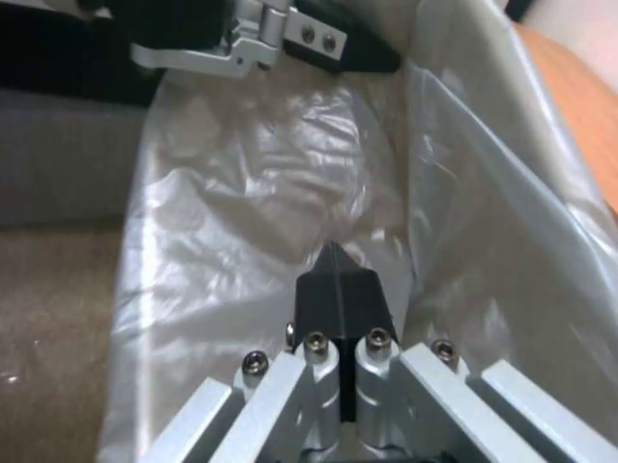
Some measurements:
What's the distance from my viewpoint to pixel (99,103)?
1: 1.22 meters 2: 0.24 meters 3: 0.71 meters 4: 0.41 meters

4

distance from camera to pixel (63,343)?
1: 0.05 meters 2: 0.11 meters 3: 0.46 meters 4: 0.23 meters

3

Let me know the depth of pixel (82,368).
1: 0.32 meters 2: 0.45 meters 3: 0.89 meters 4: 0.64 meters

2

